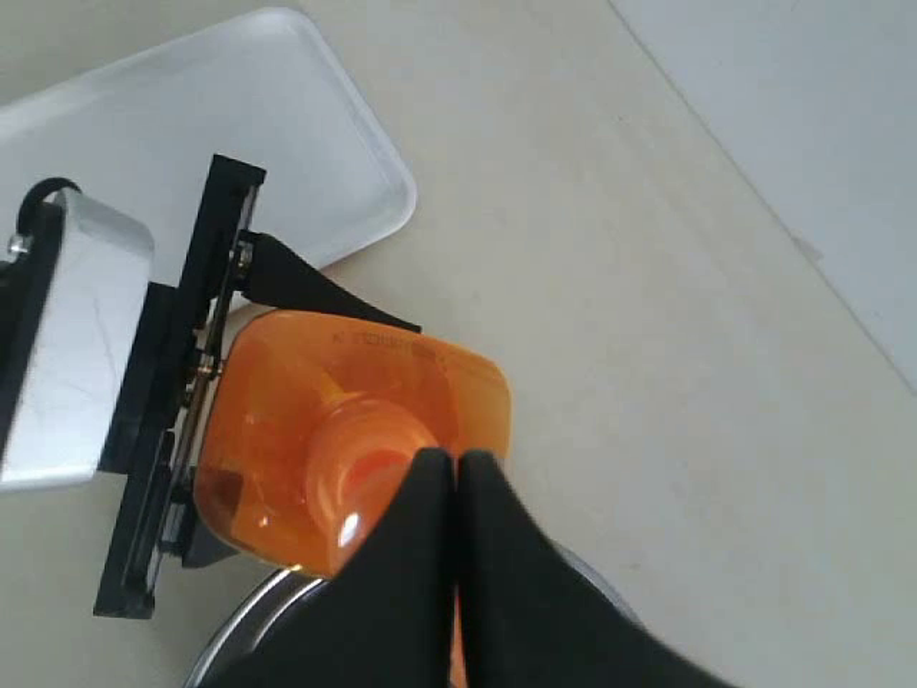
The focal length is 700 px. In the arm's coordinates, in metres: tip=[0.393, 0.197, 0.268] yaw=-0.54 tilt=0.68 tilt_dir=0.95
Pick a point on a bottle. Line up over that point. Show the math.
Bottle: pixel (287, 430)
Where the gripper would land: (411, 537)
Gap right in the image: about -0.042 m
Gap up in the image: about 0.026 m
Image right, in the arm's axes = (cos(yaw), sin(yaw)) = (cos(-0.54), sin(-0.54)) = (0.858, -0.514)
Image up, in the arm's axes = (-sin(yaw), cos(yaw)) = (0.514, 0.858)
Move = gap right * image right + gap up * image up = -0.042 * (0.858, -0.514) + 0.026 * (0.514, 0.858) = (-0.023, 0.044) m
Goal = tip + move = (0.393, 0.197) + (-0.023, 0.044) = (0.370, 0.241) m
Length of the move = sqrt((-0.023)^2 + 0.044^2) = 0.050 m
Lined up already (within 0.02 m)? 0.050 >= 0.02, so no
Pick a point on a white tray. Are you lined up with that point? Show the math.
White tray: pixel (186, 129)
Where the gripper would land: (411, 537)
Gap right in the image: about -0.147 m
Gap up in the image: about 0.242 m
Image right, in the arm's axes = (cos(yaw), sin(yaw)) = (cos(-0.54), sin(-0.54)) = (0.858, -0.514)
Image up, in the arm's axes = (-sin(yaw), cos(yaw)) = (0.514, 0.858)
Move = gap right * image right + gap up * image up = -0.147 * (0.858, -0.514) + 0.242 * (0.514, 0.858) = (-0.002, 0.283) m
Goal = tip + move = (0.393, 0.197) + (-0.002, 0.283) = (0.391, 0.480) m
Length of the move = sqrt((-0.002)^2 + 0.283^2) = 0.283 m
Lined up (within 0.02 m)? 0.283 >= 0.02, so no
